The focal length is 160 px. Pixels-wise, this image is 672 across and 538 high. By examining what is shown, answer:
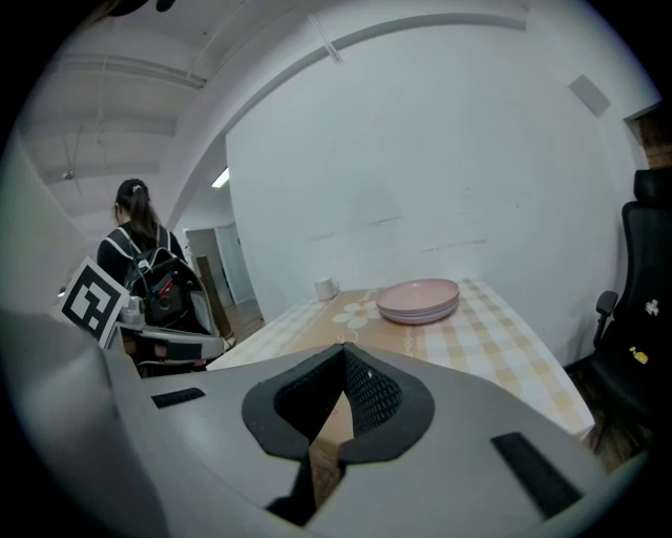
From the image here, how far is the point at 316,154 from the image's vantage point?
2.201 ft

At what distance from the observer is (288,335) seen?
1.529 feet

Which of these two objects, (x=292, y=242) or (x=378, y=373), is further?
(x=292, y=242)

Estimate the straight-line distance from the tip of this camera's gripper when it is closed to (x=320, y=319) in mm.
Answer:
450

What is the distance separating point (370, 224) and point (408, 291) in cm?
31.9

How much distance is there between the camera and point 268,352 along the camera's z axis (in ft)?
1.286

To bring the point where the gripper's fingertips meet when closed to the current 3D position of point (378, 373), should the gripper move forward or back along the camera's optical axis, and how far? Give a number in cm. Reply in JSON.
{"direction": "back", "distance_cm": 3.5}

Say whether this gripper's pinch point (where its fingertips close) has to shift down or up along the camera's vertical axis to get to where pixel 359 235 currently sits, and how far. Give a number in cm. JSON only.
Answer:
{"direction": "up", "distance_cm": 19.5}

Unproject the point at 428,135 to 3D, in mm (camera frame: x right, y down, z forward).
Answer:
(338, -523, 468)

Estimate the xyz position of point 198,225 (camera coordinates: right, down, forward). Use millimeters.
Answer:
(-3670, -1091, 3164)

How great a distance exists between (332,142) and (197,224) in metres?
4.455

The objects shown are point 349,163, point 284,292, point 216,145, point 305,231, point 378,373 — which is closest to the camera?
point 378,373

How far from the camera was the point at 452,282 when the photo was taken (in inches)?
17.16

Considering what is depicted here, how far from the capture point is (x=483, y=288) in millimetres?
425

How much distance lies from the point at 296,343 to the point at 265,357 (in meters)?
0.096

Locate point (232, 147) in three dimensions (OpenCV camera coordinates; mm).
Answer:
(-849, -929, 901)

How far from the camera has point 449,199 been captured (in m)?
0.507

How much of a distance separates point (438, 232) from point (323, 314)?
0.537 meters

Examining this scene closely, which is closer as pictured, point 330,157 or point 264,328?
point 264,328

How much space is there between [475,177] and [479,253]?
0.295 m

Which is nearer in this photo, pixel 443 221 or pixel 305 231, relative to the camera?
pixel 443 221

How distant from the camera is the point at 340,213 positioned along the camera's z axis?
699 millimetres

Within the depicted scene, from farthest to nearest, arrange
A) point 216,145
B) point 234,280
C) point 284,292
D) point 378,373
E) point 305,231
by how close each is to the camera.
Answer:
point 234,280 → point 216,145 → point 284,292 → point 305,231 → point 378,373

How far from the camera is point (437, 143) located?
46.6 centimetres

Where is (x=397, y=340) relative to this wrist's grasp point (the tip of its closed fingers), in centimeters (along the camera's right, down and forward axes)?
(13.2, 11.4, 22.8)

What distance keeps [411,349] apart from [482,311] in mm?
227

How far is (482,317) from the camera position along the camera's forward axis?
0.989 ft
